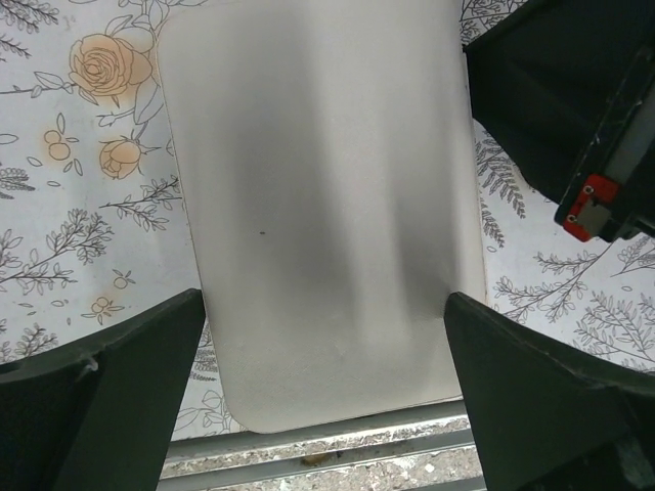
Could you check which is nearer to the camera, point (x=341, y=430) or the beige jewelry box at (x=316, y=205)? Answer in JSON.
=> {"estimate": "beige jewelry box at (x=316, y=205)"}
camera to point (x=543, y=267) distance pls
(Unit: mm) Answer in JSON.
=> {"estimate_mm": 204}
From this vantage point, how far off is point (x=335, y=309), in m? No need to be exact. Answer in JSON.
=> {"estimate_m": 0.14}
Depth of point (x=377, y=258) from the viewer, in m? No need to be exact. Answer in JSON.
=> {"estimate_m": 0.14}
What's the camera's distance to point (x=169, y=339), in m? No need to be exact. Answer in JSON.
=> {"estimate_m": 0.12}
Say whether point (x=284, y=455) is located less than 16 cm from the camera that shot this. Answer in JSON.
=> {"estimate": false}
